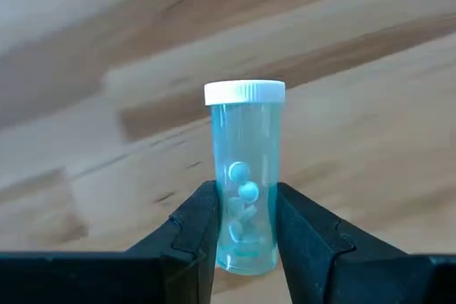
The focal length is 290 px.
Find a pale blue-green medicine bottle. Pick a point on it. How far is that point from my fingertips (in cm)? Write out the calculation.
Where the fingertips would meet: pixel (250, 196), depth ≈ 11.0 cm
Pale blue-green medicine bottle: pixel (244, 102), depth ≈ 9.1 cm
Forward = object depth − fingertip depth = 9.1 − 11.0 = -1.9 cm
Right of the fingertips ≈ -0.4 cm
Down from the fingertips ≈ -3.3 cm
Total distance = √(forward² + right² + down²) = √((-1.9)² + (-0.4)² + (-3.3)²) = 3.8 cm
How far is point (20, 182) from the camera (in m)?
0.170
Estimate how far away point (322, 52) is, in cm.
17.0
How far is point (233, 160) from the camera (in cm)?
9.5
